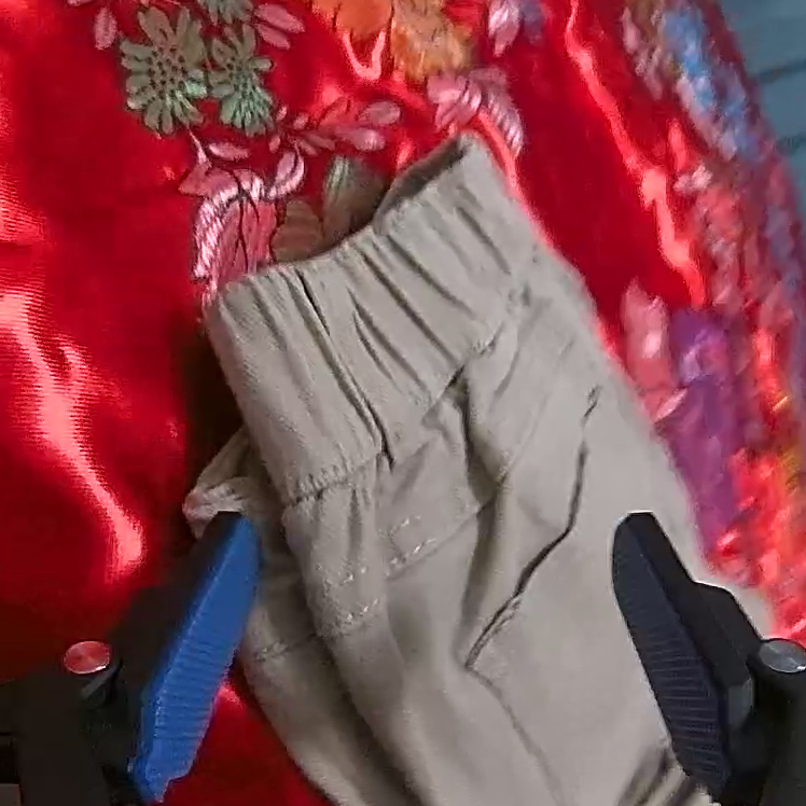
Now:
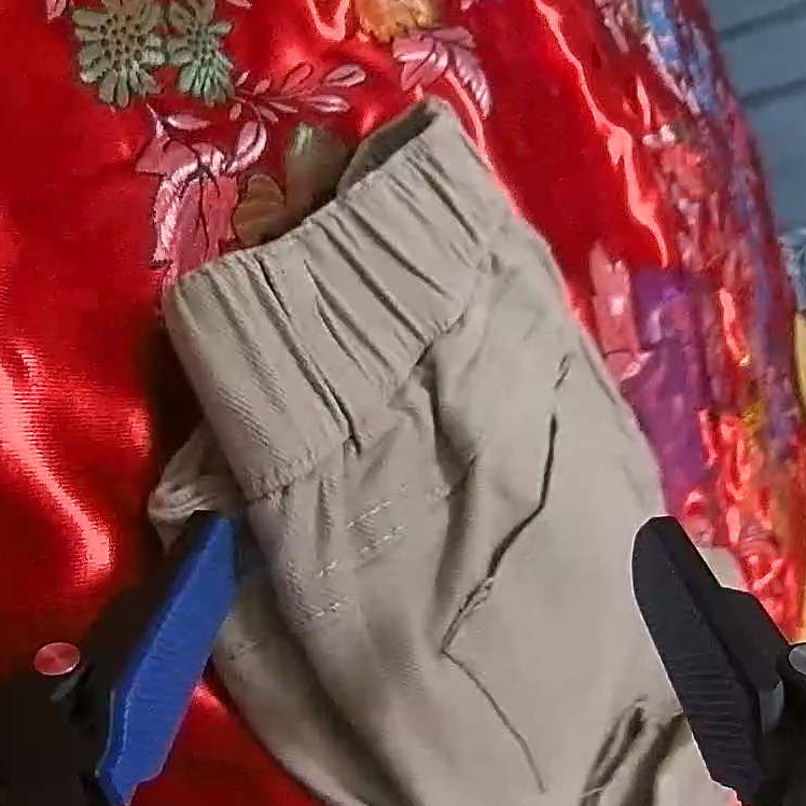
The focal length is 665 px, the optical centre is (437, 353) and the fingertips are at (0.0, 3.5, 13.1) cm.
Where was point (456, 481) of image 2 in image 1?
[485, 499]
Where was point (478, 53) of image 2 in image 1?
[512, 93]
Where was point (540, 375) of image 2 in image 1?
[570, 403]
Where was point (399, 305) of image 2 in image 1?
[432, 327]
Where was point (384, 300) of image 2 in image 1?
[418, 321]
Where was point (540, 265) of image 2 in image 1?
[570, 298]
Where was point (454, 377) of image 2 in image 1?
[485, 399]
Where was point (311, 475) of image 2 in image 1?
[344, 483]
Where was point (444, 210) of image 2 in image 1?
[476, 240]
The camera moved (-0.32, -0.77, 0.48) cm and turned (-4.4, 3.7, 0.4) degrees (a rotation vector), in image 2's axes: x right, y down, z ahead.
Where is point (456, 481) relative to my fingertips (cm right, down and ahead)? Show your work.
Same point in image 1: (485, 499)
Lens distortion: small
Corrected for the turn = (485, 499) rotated by (4.4, -3.7, -0.4) degrees = (442, 446)
Shift in y = 446 − 481 = -35 px
Pixels from centre = 446 − 353 = 93 px
Depth = (focal length × move down − pixels from centre × move ahead) ÷ shift = (665 × (-0.77) − 93 × 0.48) ÷ (-35) = (-512.05 − 44.64) ÷ (-35) = -556.69 ÷ (-35) = 15.9 cm
Right of the camera = (x − centre x) × depth ÷ focal length = (456 − 437) × 15.9 ÷ 665 = 0.5 cm
Down from the camera = (y − centre y) × depth ÷ focal length = (481 − 353) × 15.9 ÷ 665 = 3.1 cm
Offset = (right, down, depth) − fingertips = (0.5, 3.1, 15.9) − (0.0, 3.5, 13.1) = (0.5, -0.4, 2.8) cm
Would the fingertips close on that exact spot? no
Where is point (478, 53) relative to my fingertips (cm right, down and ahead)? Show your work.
Same point in image 1: (512, 93)
Lens distortion: too large to triangulate
Estimated depth ≈ 27.9 cm
Right of the camera ≈ 1.9 cm
Down from the camera ≈ -13.6 cm
Offset = (right, down, depth) − fingertips = (1.9, -13.6, 27.9) − (0.0, 3.5, 13.1) = (1.9, -17.1, 14.8) cm
Would the fingertips close on that exact spot? no
